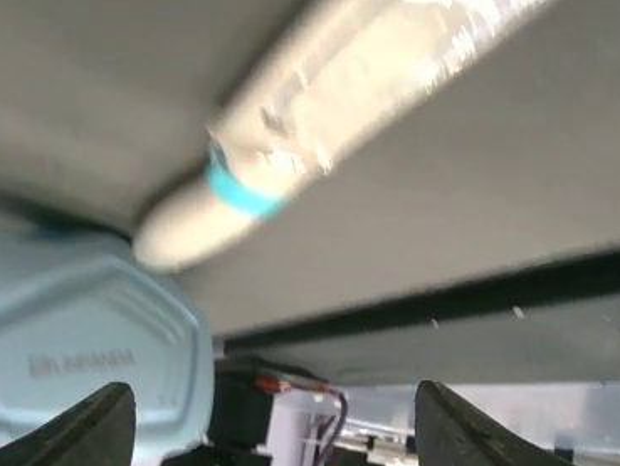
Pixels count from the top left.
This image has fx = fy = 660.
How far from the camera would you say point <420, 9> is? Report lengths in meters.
The camera is 0.101 meters from point <420, 9>.

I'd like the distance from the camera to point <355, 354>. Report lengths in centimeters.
41.9 centimeters.

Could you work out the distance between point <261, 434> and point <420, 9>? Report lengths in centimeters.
Straight line: 52.9 centimeters.

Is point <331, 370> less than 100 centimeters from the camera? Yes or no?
yes

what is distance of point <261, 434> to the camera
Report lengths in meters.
Estimated at 0.580 meters.

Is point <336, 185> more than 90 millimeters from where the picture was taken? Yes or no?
yes

